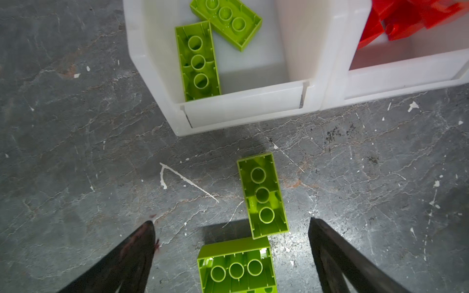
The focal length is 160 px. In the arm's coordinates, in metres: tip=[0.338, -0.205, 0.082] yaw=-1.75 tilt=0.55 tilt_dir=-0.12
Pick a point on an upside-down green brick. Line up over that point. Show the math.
Upside-down green brick: at (262, 195)
Spot straight below the gripper: (235, 200)
Offset right in the image ≈ 0.025 m
Offset up in the image ≈ 0.010 m
Image right, in the arm's axes = (cos(yaw), sin(yaw)) = (cos(-1.75), sin(-1.75)) = (-0.178, -0.984)
Image up, in the arm's axes = (-sin(yaw), cos(yaw)) = (0.984, -0.178)
Move = offset right · image right + offset up · image up = 0.025 · (-0.178, -0.984) + 0.010 · (0.984, -0.178) = (0.005, -0.026) m
Goal = tip + move = (0.338, -0.205) + (0.005, -0.026) = (0.343, -0.231) m
Distance to move = √(0.005² + (-0.026)²) = 0.026 m
Lined up to begin with (within 0.02 m)? 0.026 ≥ 0.02, so no
